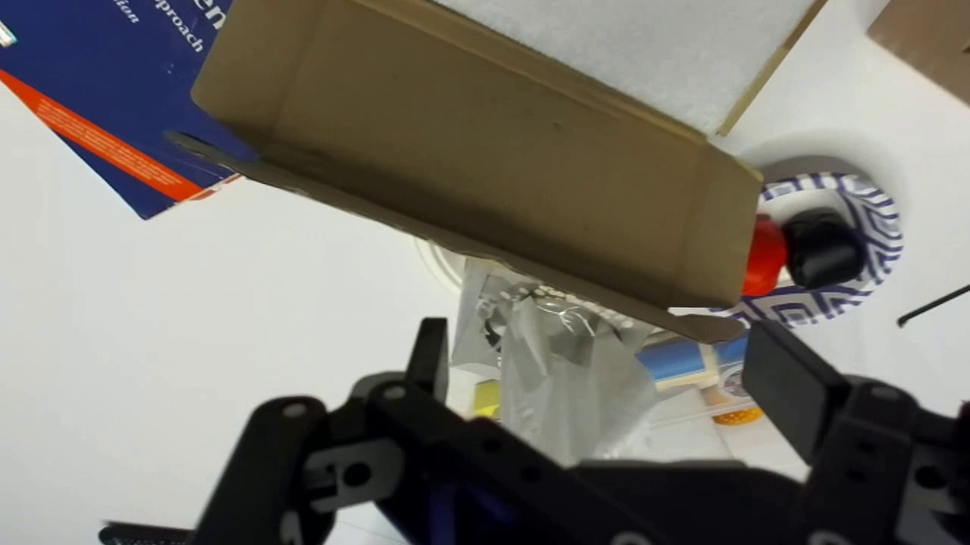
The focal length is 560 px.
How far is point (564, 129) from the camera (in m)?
0.328
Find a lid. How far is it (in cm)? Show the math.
Location: (492, 151)
Edge pixels: (212, 44), (750, 239)
Apparent size = √((750 − 212)² + (239 − 44)²) = 572 px
Real size ≈ 32.3 cm
Depth = focal length × real size / apparent size = 560 × 32.3 / 572 = 31.6 cm
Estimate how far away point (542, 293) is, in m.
0.331
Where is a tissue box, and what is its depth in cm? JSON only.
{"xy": [565, 356], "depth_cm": 32.9}
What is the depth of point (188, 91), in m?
0.363
